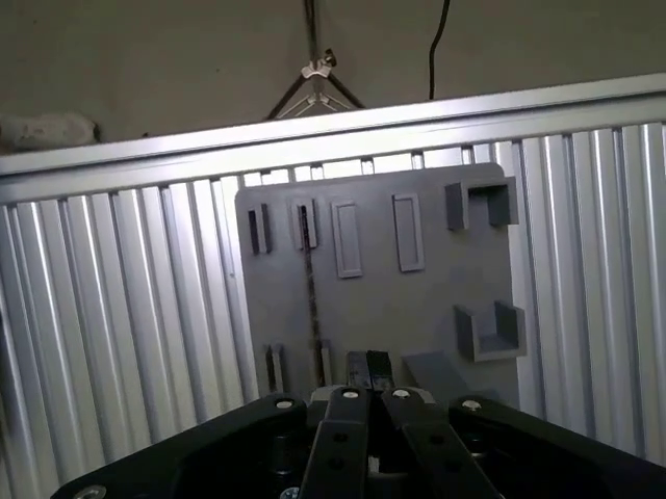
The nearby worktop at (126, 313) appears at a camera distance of 12.7 in.
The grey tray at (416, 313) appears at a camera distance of 12.6 in.
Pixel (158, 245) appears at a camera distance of 12.6 in.
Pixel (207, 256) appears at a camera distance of 12.7 in.
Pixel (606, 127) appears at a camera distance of 12.6 in.
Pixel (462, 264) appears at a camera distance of 12.5 in.
